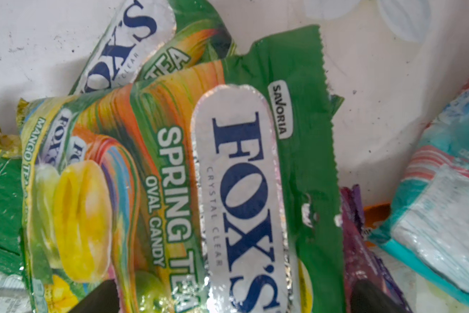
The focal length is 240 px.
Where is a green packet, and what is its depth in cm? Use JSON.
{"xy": [181, 193], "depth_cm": 10.1}
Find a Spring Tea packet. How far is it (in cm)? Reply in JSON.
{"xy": [166, 32], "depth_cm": 12.6}
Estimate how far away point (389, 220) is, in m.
0.137
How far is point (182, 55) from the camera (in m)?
0.125
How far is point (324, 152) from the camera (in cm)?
9.7
